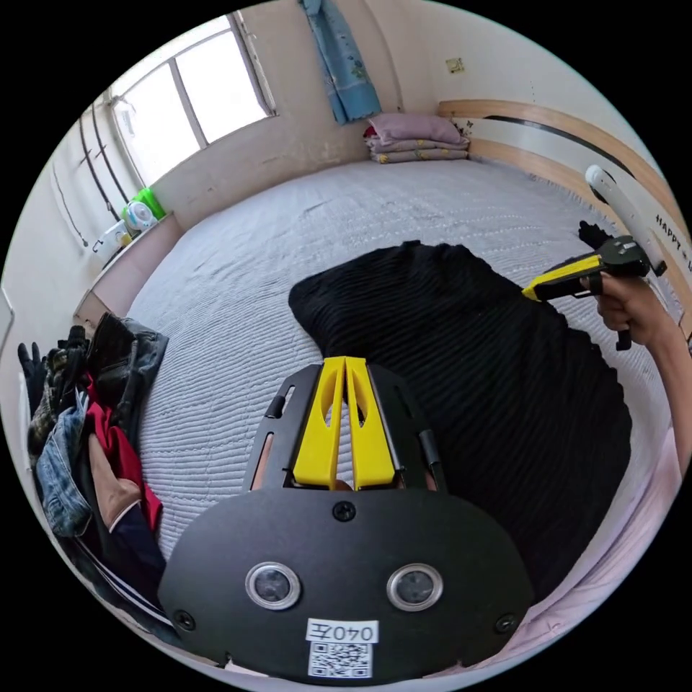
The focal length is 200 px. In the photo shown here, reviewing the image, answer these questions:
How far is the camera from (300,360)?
0.756ft

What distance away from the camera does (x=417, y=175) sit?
64.1 centimetres

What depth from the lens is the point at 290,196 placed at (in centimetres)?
77.9

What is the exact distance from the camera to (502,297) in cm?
19.5

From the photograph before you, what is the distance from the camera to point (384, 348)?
0.192 meters

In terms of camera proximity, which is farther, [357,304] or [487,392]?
[357,304]

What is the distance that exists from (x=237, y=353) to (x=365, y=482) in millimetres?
262

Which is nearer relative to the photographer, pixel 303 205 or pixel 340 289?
pixel 340 289

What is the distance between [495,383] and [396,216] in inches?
17.18

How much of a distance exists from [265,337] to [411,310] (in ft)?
0.631

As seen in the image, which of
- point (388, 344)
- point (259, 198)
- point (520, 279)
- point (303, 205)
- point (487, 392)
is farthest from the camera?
point (259, 198)

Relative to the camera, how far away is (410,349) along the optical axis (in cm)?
18.6

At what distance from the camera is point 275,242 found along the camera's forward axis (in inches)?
17.96

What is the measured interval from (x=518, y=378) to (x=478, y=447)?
73 mm

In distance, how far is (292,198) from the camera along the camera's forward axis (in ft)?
2.418

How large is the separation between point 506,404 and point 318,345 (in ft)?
0.623

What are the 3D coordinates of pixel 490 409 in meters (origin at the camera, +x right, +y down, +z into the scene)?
(0.112, 0.046, 0.136)

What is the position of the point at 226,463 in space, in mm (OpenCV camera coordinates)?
(-132, 118, 173)

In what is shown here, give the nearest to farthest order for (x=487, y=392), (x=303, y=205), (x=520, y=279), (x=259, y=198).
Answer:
(x=487, y=392)
(x=520, y=279)
(x=303, y=205)
(x=259, y=198)

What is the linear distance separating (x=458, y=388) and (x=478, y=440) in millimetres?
45

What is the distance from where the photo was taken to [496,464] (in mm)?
113

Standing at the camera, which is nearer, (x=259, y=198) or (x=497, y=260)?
(x=497, y=260)

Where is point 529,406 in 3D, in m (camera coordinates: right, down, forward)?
(0.148, 0.045, 0.125)
